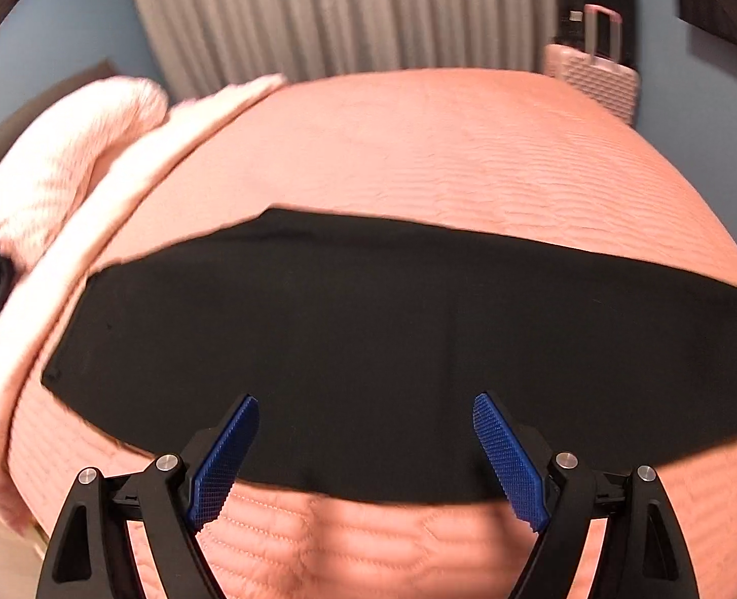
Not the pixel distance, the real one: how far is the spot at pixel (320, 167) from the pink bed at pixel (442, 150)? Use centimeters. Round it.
About 18 cm.
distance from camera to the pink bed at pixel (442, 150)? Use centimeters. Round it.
About 42 cm.
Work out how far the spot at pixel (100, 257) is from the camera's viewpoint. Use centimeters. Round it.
About 42 cm.
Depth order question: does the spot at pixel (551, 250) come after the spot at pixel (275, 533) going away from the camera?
Yes.
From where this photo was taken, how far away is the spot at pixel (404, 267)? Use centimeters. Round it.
About 27 cm.
